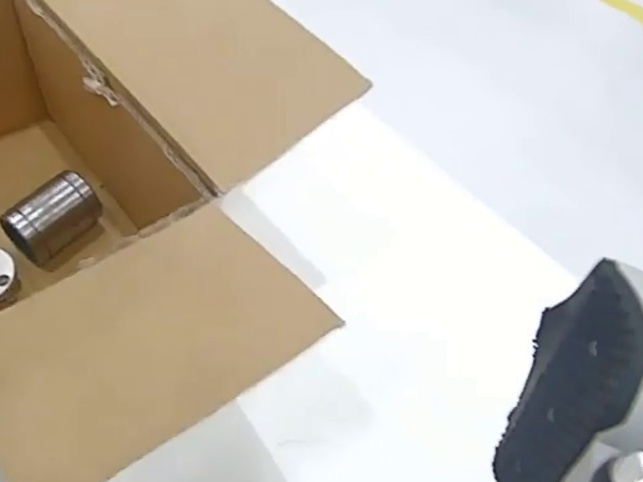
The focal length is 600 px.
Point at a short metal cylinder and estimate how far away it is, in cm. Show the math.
Location: (63, 210)
Edge pixels: (15, 246), (93, 189)
Apparent size = √((93 − 15)² + (246 − 189)²) = 97 px
True size ≈ 7.7 cm
Distance from the camera = focal length × true size / apparent size = 600 × 7.7 / 97 = 47.6 cm
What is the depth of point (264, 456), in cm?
43.1
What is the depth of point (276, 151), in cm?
36.0
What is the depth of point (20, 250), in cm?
50.3
